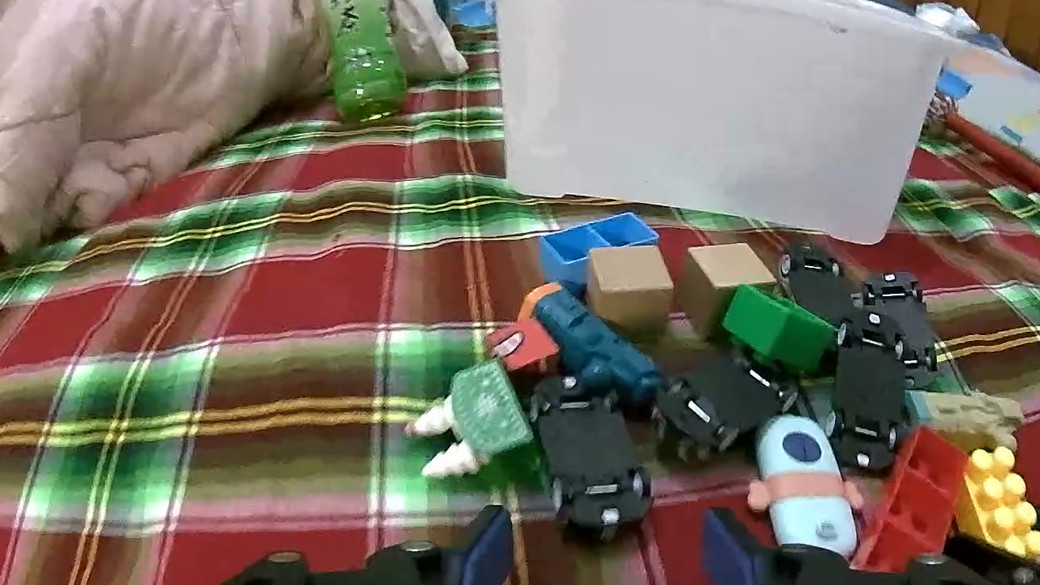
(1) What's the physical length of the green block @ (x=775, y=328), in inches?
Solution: My estimate is 1.6 inches.
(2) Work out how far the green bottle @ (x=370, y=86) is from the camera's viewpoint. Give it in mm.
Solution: Roughly 427 millimetres.
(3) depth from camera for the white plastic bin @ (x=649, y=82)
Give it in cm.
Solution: 28.8 centimetres from the camera.
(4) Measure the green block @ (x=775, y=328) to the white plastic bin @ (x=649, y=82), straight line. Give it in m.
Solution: That's roughly 0.160 metres.
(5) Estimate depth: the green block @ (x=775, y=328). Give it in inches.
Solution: It's 8.4 inches away.
